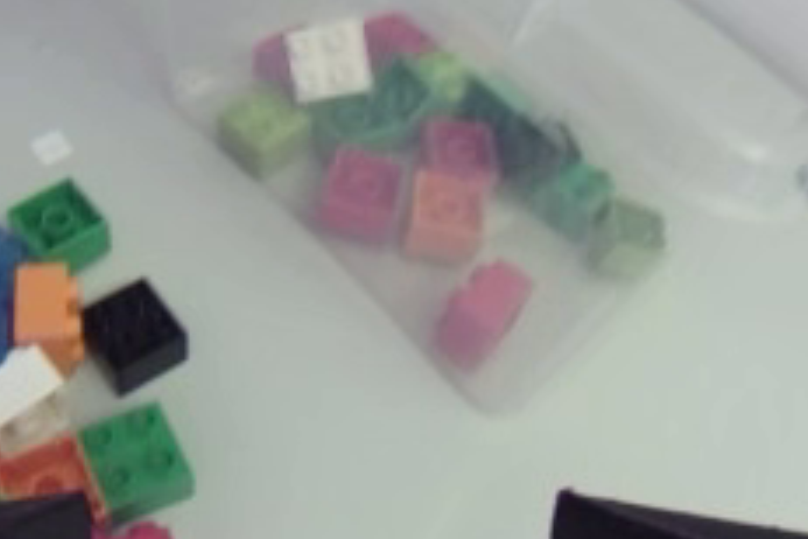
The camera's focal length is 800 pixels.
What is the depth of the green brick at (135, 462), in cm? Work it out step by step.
Physical size ≈ 2.9 cm
Edge pixels: (96, 479), (177, 445)
Size in the image = √((177 − 96)² + (479 − 445)²) = 88 px
Distance = focal length × physical size / size in the image = 800 × 2.9 / 88 = 26.4 cm
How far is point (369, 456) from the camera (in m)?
0.294
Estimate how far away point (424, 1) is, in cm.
20.6
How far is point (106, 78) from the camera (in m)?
0.389
